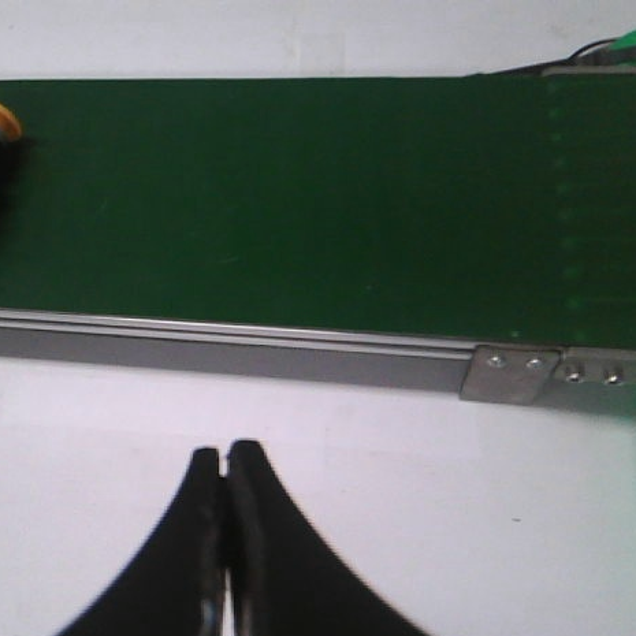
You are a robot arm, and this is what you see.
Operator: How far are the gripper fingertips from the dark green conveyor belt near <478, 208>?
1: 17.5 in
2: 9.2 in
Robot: 2
